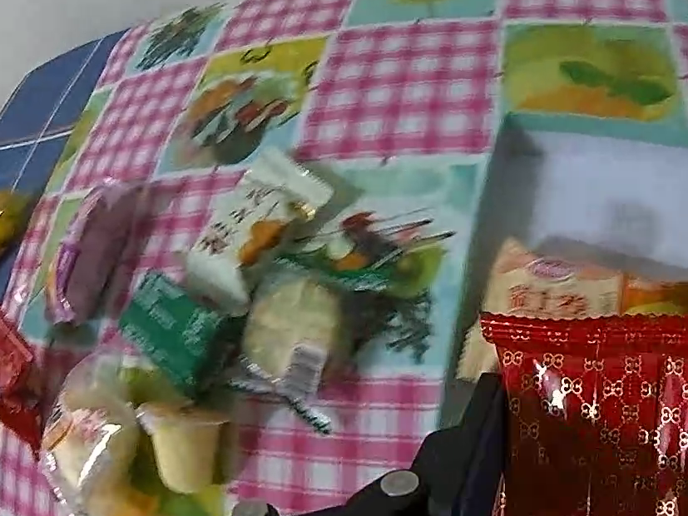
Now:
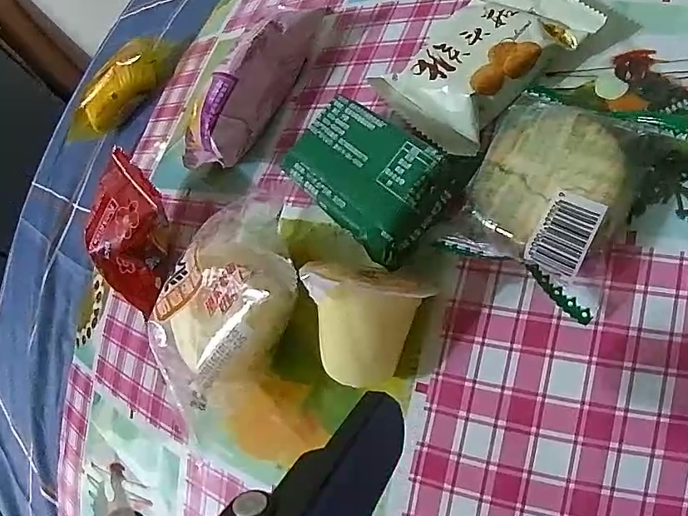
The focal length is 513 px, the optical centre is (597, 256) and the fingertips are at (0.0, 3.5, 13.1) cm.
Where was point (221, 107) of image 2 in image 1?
[69, 274]
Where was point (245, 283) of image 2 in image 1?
[103, 420]
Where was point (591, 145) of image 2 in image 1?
[316, 303]
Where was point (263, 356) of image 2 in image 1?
[124, 475]
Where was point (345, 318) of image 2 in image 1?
[172, 444]
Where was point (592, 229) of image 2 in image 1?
[319, 367]
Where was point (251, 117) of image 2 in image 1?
[93, 281]
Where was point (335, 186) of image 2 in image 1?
[154, 343]
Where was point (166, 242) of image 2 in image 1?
[40, 385]
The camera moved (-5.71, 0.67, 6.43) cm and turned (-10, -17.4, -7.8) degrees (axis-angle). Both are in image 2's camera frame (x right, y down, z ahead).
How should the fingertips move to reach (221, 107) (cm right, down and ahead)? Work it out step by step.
Same point in image 1: (69, 274)
Lens distortion: too large to triangulate
Depth ≈ 19.0 cm
Right of the camera ≈ -18.1 cm
Down from the camera ≈ -7.2 cm
Offset = (right, down, depth) - fingertips = (-18.1, -7.2, 19.0) - (0.0, 3.5, 13.1) = (-18.1, -10.7, 5.9) cm
Would the fingertips close on that exact spot? no
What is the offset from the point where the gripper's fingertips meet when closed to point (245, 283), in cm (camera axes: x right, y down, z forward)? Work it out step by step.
Same point in image 1: (103, 420)
Lens distortion: too large to triangulate
Depth ≈ 13.8 cm
Right of the camera ≈ -11.4 cm
Down from the camera ≈ 0.9 cm
Offset = (right, down, depth) - fingertips = (-11.4, 0.9, 13.8) - (0.0, 3.5, 13.1) = (-11.4, -2.6, 0.7) cm
Would the fingertips close on that exact spot? no
